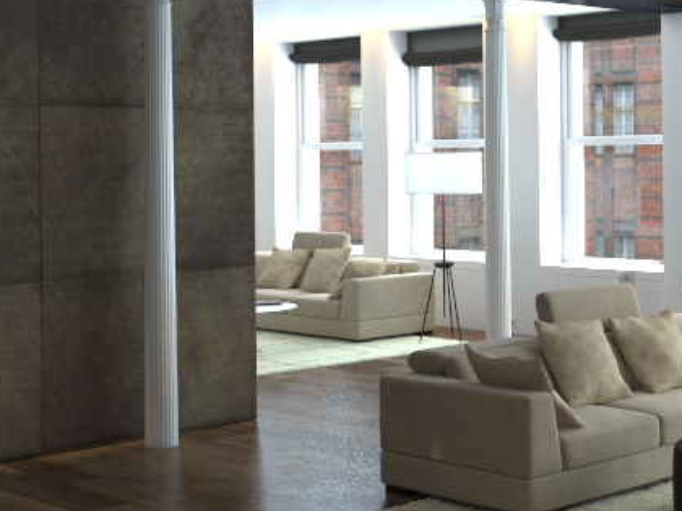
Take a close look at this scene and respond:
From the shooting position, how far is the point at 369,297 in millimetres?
13117

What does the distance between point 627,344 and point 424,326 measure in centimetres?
577

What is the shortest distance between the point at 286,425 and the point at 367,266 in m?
4.17

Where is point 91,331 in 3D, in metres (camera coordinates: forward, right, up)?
(8.59, -1.45, -0.44)

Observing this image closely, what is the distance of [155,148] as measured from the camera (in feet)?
27.8

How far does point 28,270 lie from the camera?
8.29m

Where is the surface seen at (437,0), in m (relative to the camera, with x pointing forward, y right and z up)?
(11.92, 0.81, 2.13)

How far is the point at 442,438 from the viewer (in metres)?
6.96

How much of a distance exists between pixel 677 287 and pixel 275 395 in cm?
382

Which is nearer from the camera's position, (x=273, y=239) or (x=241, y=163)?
(x=241, y=163)

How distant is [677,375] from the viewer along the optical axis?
7.87m

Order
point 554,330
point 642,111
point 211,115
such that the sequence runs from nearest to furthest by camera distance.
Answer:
point 554,330
point 211,115
point 642,111

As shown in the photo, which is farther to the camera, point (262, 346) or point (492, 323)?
point (262, 346)

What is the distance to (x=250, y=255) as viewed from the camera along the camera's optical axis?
9.33 meters

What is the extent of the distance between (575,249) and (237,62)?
17.1ft

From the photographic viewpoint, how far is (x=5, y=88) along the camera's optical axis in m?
8.14

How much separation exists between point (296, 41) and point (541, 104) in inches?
148

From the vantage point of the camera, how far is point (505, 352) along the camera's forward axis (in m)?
7.40

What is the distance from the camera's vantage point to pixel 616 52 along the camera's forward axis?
42.5 feet

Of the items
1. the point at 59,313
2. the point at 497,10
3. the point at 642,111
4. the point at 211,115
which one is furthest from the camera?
the point at 642,111

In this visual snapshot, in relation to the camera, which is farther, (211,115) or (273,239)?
(273,239)

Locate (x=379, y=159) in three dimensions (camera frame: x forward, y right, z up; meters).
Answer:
(14.86, 0.40, 0.99)

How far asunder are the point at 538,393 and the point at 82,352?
3.08 metres
